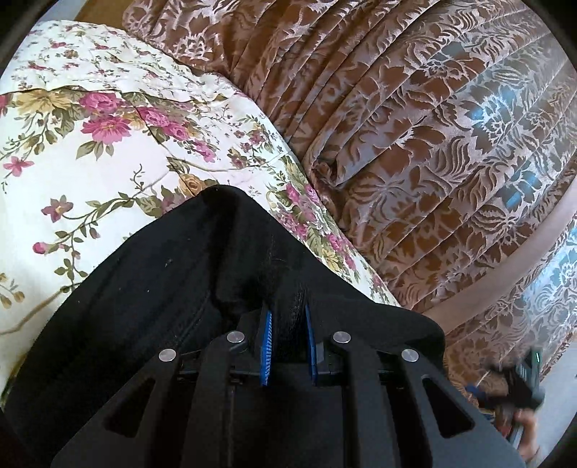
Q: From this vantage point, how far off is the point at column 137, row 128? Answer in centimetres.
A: 13.3
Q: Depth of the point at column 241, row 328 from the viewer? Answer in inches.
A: 3.3
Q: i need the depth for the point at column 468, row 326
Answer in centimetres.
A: 49.1
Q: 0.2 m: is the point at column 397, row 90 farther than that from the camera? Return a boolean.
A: true
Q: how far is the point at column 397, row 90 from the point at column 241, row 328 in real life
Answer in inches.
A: 16.1
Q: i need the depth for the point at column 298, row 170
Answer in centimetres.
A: 39.7
